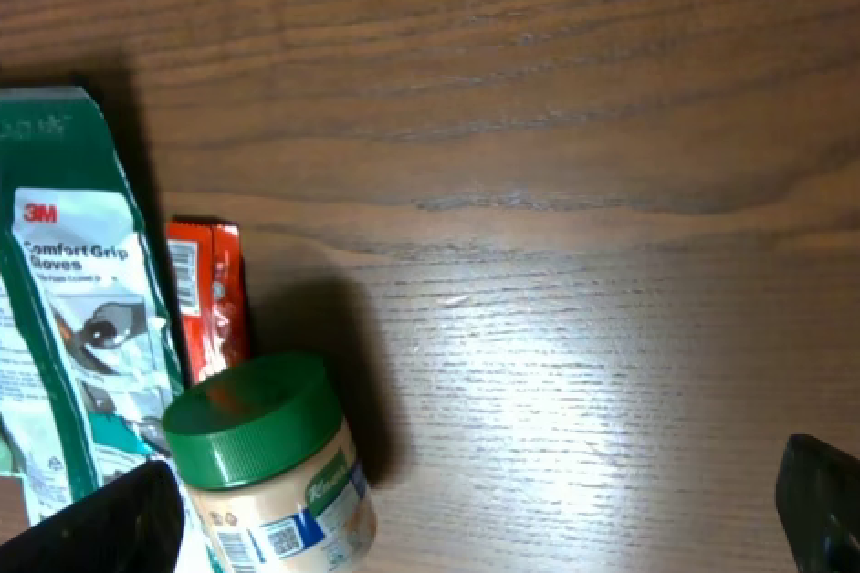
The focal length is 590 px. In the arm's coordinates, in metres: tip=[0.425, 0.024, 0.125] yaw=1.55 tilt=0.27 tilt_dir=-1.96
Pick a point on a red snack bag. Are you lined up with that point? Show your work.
Red snack bag: at (203, 241)
Spot straight below the gripper: (556, 263)
Error right in the image ≈ -0.150 m
Error up in the image ≈ -0.002 m
Image right, in the arm's axes = (cos(yaw), sin(yaw)) = (cos(1.55), sin(1.55)) = (0.021, 1.000)
Image up, in the arm's axes = (-sin(yaw), cos(yaw)) = (-1.000, 0.021)
Move = error right × image right + error up × image up = -0.150 × (0.021, 1.000) + (-0.002) × (-1.000, 0.021) = (-0.001, -0.150) m
Goal = tip + move = (0.425, 0.024) + (-0.001, -0.150) = (0.424, -0.126) m
Distance to move = √((-0.001)² + (-0.150)²) = 0.150 m
Lined up (within 0.02 m)? 0.150 ≥ 0.02, so no
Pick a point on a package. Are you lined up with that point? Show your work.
Package: at (28, 207)
Spot straight below the gripper: (556, 263)
Error right in the image ≈ -0.229 m
Error up in the image ≈ 0.010 m
Image right, in the arm's axes = (cos(yaw), sin(yaw)) = (cos(1.55), sin(1.55)) = (0.021, 1.000)
Image up, in the arm's axes = (-sin(yaw), cos(yaw)) = (-1.000, 0.021)
Move = error right × image right + error up × image up = -0.229 × (0.021, 1.000) + 0.010 × (-1.000, 0.021) = (-0.015, -0.229) m
Goal = tip + move = (0.425, 0.024) + (-0.015, -0.229) = (0.410, -0.205) m
Distance to move = √((-0.015)² + (-0.229)²) = 0.229 m
Lined up (within 0.02 m)? 0.229 ≥ 0.02, so no
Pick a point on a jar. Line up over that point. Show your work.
Jar: at (256, 426)
Spot straight below the gripper: (556, 263)
Error right in the image ≈ -0.098 m
Error up in the image ≈ -0.054 m
Image right, in the arm's axes = (cos(yaw), sin(yaw)) = (cos(1.55), sin(1.55)) = (0.021, 1.000)
Image up, in the arm's axes = (-sin(yaw), cos(yaw)) = (-1.000, 0.021)
Move = error right × image right + error up × image up = -0.098 × (0.021, 1.000) + (-0.054) × (-1.000, 0.021) = (0.052, -0.099) m
Goal = tip + move = (0.425, 0.024) + (0.052, -0.099) = (0.477, -0.075) m
Distance to move = √(0.052² + (-0.099)²) = 0.112 m
Lined up to begin with (within 0.02 m)? 0.112 ≥ 0.02, so no
